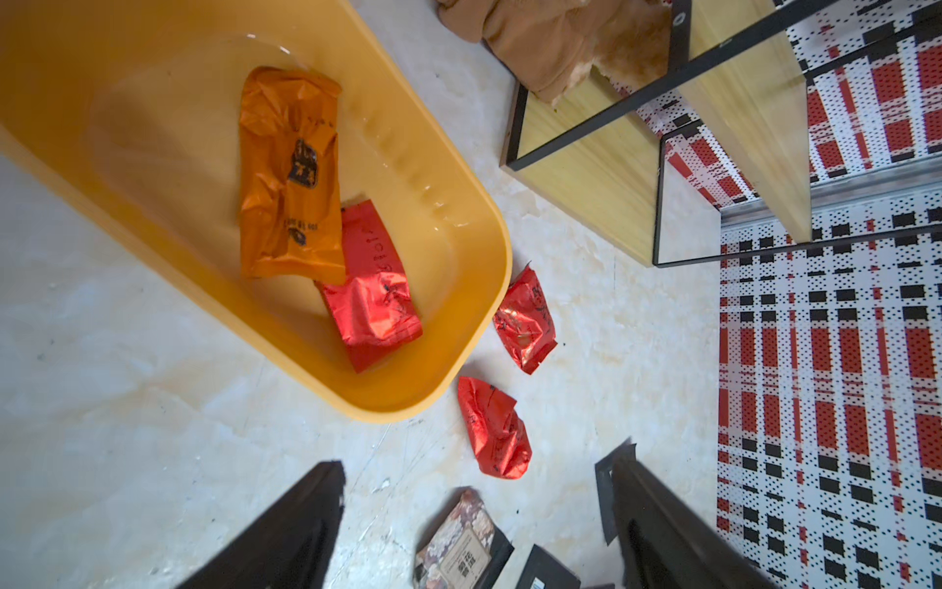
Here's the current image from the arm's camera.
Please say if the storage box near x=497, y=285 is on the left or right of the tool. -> right
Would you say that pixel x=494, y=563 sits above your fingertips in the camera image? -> no
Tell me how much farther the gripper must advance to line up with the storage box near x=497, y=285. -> 6.2 inches
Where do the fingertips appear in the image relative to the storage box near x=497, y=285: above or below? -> below
